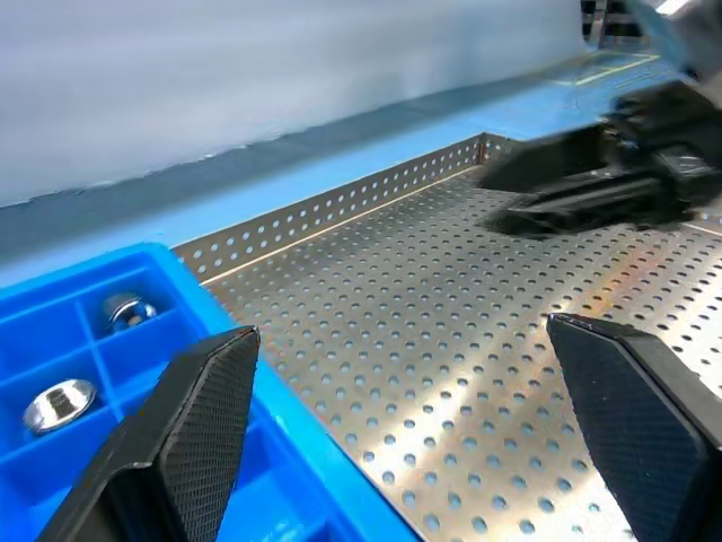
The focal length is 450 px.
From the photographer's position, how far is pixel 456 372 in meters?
0.285

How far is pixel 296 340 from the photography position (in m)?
0.329

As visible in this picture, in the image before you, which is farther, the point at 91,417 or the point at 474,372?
the point at 474,372

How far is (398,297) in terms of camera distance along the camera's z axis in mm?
356

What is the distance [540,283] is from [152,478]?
345mm

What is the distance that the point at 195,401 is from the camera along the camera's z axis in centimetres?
7.1

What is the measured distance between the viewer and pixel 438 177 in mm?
549

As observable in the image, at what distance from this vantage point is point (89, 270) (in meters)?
0.266

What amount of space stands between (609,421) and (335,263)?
1.088 feet

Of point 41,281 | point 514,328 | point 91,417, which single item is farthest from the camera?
point 514,328

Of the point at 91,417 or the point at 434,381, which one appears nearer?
the point at 91,417

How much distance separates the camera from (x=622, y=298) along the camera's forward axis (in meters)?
0.344

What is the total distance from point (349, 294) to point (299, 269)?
0.063 m

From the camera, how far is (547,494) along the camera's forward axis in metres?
0.220

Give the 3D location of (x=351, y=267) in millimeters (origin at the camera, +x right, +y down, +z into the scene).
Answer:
(-10, -7, 396)

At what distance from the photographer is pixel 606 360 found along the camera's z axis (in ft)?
0.267

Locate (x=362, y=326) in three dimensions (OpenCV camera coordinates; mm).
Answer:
(0, 38, 330)

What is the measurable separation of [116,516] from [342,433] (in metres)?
0.210

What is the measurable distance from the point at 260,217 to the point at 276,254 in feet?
0.127

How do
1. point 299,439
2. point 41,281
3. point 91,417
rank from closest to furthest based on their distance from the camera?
point 299,439
point 91,417
point 41,281

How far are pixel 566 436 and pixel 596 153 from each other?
0.157 m

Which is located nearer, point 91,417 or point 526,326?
point 91,417

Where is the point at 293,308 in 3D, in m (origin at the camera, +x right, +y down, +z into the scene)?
(-0.055, 0.027, 0.359)
